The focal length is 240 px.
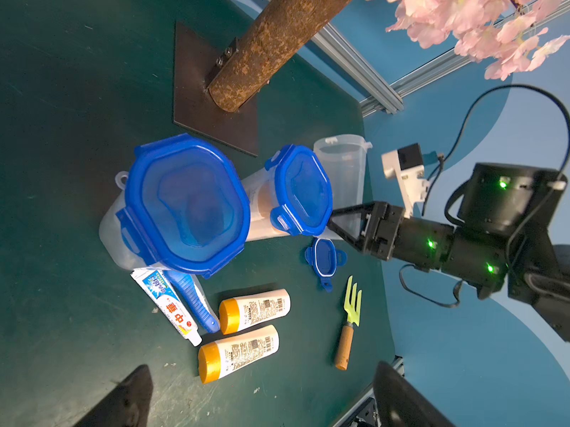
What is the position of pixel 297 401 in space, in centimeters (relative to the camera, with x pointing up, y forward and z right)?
(-29.4, 38.1, 2.0)

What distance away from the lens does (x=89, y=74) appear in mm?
240

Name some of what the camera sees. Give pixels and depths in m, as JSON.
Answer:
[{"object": "bottle", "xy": [255, 308], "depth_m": 0.320}]

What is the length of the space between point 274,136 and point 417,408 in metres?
0.419

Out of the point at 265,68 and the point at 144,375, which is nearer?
the point at 144,375

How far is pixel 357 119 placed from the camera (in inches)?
28.42

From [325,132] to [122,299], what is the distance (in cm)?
50.5

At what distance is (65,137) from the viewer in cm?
21.5

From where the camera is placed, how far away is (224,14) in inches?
15.72

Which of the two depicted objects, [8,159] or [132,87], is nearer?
[8,159]

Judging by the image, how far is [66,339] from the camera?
188mm

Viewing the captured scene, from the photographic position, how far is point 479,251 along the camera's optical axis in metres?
0.268

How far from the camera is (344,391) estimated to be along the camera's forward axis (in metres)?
0.478

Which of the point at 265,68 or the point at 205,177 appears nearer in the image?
the point at 205,177

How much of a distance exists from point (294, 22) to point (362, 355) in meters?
0.590

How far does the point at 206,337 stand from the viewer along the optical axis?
0.286 metres

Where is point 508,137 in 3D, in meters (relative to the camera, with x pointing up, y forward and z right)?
(0.150, 0.584, 0.480)

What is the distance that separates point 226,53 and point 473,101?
60.1 cm
